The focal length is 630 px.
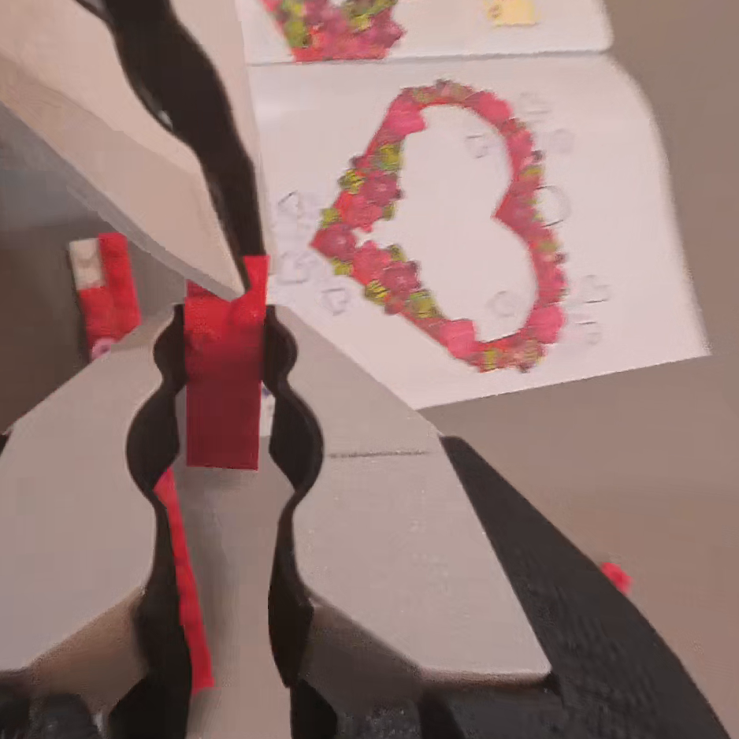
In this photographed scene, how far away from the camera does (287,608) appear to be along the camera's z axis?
0.073 meters

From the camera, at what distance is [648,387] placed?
0.247 meters

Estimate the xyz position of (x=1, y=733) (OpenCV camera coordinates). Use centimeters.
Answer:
(-3.5, 3.5, 5.4)

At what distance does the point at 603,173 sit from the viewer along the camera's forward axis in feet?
0.840

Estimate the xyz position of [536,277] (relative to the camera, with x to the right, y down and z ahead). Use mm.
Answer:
(53, -32, 237)

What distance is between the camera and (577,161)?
0.827 ft

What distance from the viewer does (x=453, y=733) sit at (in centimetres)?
6.3

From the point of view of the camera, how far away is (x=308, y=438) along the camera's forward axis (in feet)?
0.319

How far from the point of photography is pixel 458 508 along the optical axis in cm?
8.7

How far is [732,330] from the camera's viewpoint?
0.268 m

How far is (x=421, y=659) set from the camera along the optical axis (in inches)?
2.66
